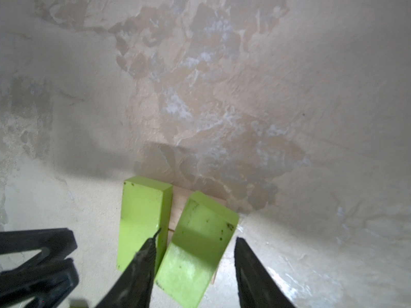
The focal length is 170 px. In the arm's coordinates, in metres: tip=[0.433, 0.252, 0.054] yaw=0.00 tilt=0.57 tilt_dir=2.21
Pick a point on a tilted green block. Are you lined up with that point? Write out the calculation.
Tilted green block: pixel (192, 266)
Spot straight below the gripper: (195, 247)
Offset right in the picture: about -0.002 m
Offset up in the picture: about -0.012 m
Picture right, in the arm's axes = (cos(yaw), sin(yaw)) = (cos(0.00), sin(0.00)) = (1.000, 0.000)
Picture up, in the arm's axes = (-sin(yaw), cos(yaw)) = (0.000, 1.000)
Move = offset right * picture right + offset up * picture up = -0.002 * (1.000, 0.000) + (-0.012) * (0.000, 1.000) = (-0.002, -0.012) m
Goal = tip + move = (0.433, 0.252) + (-0.002, -0.012) = (0.431, 0.240) m
Length of the move = sqrt((-0.002)^2 + (-0.012)^2) = 0.012 m
Lined up (within 0.02 m)? 0.012 < 0.02, so yes
